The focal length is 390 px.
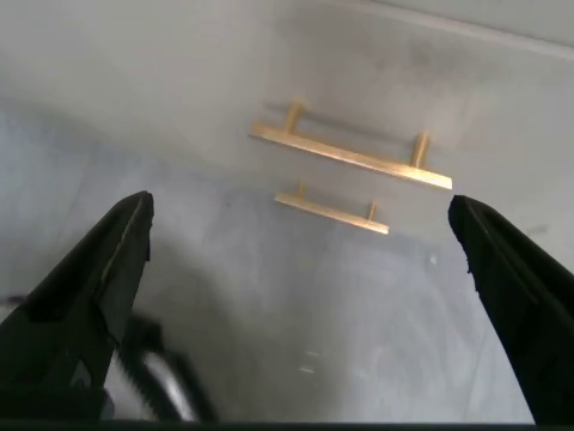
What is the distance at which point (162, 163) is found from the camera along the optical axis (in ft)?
2.46

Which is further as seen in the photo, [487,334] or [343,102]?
[487,334]

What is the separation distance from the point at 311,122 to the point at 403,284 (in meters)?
0.43

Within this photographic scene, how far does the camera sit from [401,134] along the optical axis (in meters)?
0.29

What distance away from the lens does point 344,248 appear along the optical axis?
27.04 inches

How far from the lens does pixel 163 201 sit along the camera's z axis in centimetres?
73.3

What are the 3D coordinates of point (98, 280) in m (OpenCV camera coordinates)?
(-0.048, 0.017, 0.099)

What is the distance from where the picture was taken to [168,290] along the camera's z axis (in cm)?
69.7

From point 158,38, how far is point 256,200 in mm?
465

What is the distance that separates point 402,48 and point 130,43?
193 mm

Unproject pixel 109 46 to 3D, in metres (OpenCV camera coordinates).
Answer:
(-0.136, -0.130, 0.294)

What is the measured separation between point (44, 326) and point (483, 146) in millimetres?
279

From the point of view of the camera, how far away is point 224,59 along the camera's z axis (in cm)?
26.4

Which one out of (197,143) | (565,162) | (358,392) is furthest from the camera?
(358,392)

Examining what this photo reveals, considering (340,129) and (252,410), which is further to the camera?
(252,410)

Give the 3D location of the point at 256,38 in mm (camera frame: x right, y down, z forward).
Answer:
(-18, -104, 230)

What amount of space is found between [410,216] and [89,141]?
63.1 centimetres

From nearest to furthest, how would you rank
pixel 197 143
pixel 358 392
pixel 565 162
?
1. pixel 565 162
2. pixel 197 143
3. pixel 358 392

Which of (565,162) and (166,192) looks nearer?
(565,162)

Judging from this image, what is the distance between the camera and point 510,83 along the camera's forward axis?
0.668 ft

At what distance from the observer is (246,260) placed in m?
0.70

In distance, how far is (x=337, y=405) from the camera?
25.35 inches

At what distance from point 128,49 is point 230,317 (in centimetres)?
49.8
